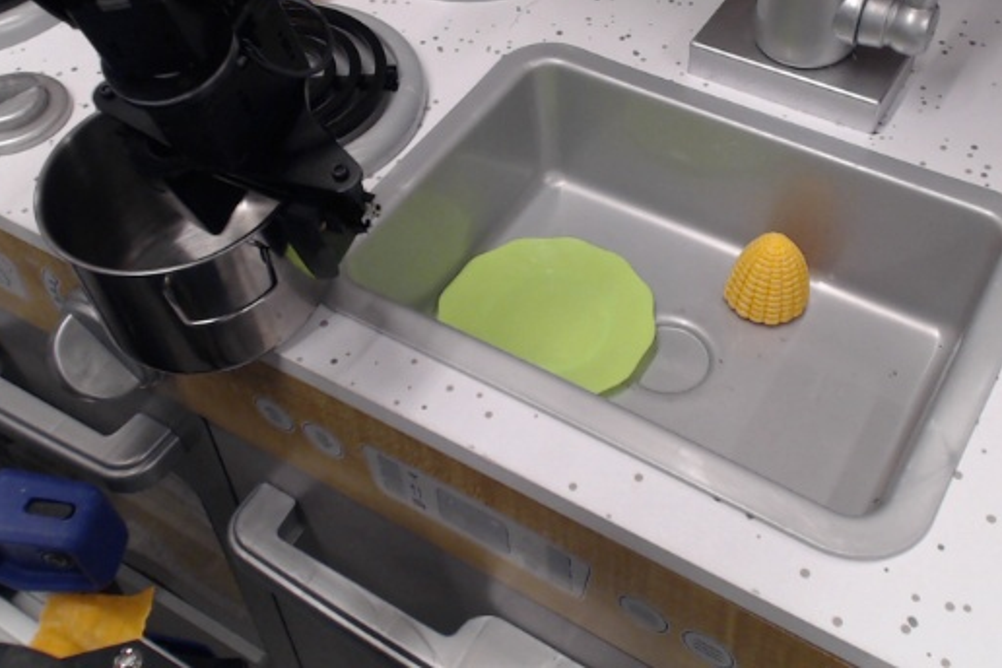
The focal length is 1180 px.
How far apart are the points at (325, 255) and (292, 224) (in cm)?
2.2
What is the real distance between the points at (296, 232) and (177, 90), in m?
0.072
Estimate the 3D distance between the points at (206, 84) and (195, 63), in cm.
0.7
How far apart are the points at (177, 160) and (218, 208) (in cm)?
3.7
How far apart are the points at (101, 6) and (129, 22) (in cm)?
0.9
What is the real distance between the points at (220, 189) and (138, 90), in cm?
10.1
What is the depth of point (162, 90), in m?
0.338
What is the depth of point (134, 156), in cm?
40.3
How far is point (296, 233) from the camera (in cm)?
39.3
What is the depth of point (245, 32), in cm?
35.4
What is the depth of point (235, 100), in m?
0.361
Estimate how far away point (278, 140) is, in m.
0.380
